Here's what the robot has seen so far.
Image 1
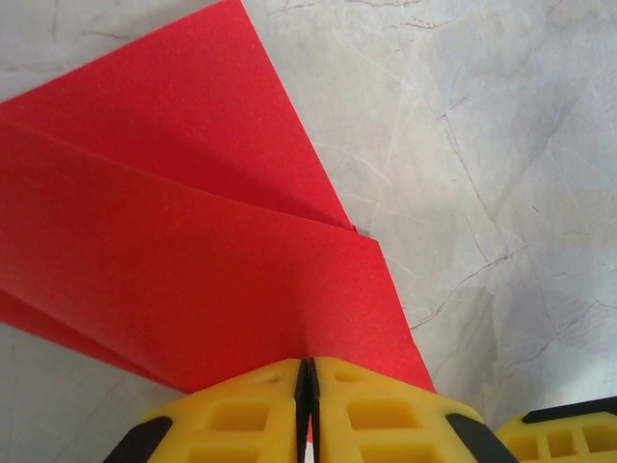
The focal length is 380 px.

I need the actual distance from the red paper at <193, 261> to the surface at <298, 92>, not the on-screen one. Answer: 43 millimetres
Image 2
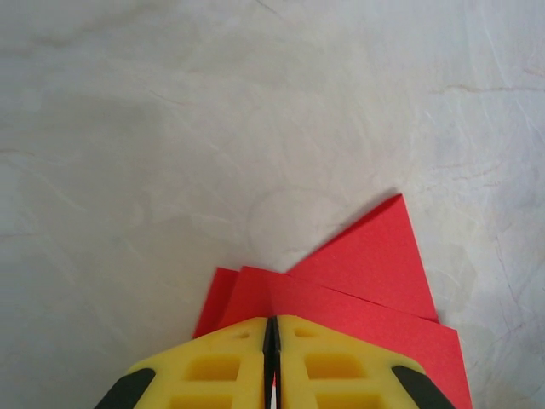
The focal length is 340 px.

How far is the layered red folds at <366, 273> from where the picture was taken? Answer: 107 millimetres
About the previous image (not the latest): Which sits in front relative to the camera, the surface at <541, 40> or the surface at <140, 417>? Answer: the surface at <140, 417>
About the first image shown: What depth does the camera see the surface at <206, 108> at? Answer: 73 millimetres
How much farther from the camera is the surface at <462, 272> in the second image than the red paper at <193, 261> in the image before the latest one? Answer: 57 millimetres
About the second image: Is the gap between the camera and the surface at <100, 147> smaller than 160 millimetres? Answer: yes
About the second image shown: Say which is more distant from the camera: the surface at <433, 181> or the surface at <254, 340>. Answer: the surface at <433, 181>
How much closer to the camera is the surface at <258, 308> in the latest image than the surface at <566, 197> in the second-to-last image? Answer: 60 millimetres
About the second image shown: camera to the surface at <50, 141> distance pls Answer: 64 millimetres
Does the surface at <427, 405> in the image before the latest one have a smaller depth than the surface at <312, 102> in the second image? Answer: yes
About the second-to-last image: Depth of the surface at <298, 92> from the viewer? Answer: 84 millimetres
